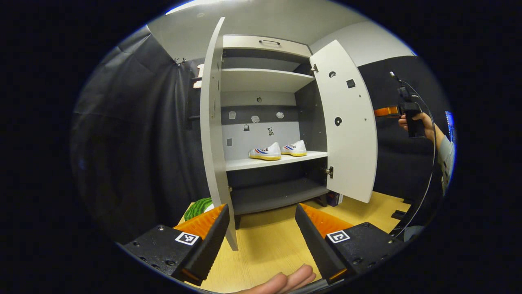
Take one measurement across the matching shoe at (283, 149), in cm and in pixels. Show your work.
Physical size ≈ 25.0 cm
Edge pixels: (248, 155), (304, 146)
Size in pixels = √((304 − 248)² + (155 − 146)²) = 57 px
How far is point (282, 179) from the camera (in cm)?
72.3
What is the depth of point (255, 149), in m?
0.571
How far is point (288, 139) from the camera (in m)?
0.780
